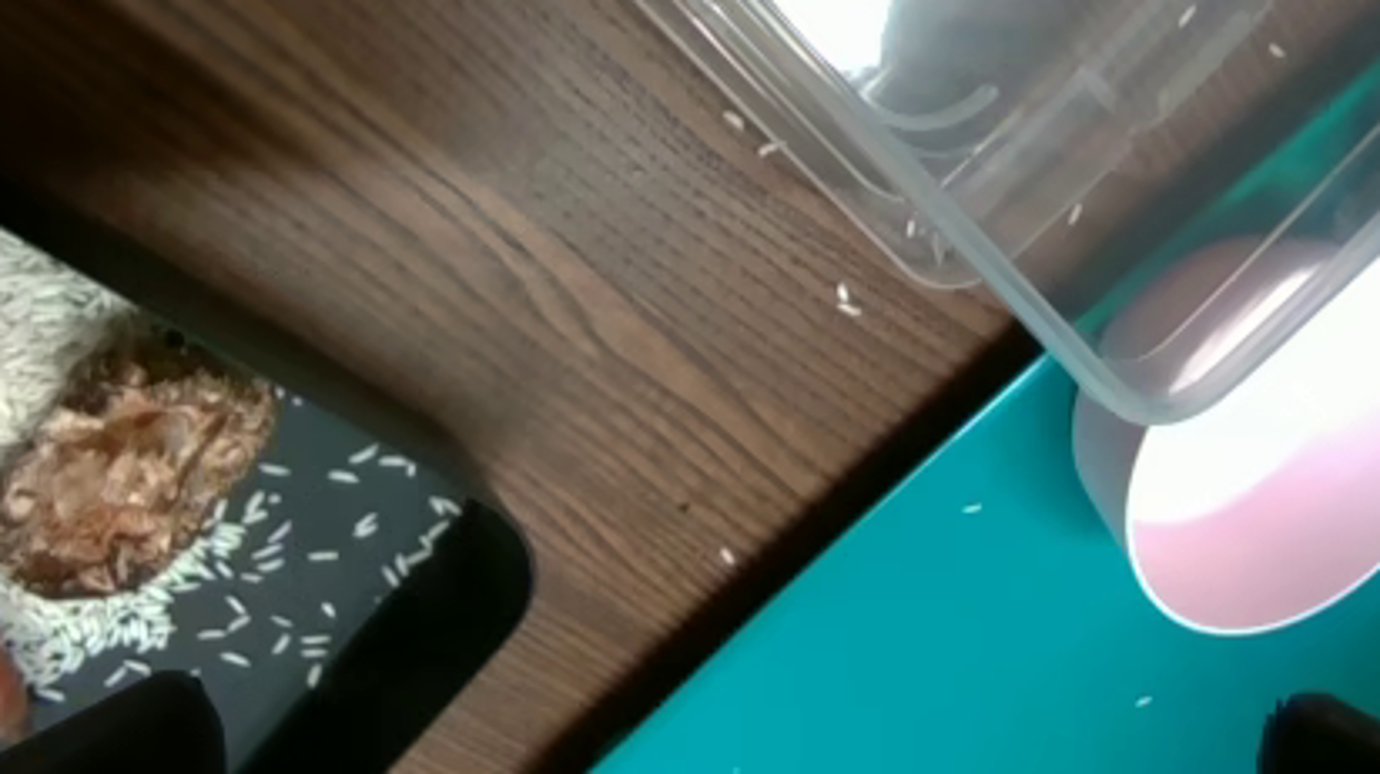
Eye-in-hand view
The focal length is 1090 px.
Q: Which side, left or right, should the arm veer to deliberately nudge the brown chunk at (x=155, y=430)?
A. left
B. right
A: A
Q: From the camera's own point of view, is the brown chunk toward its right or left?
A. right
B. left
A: B
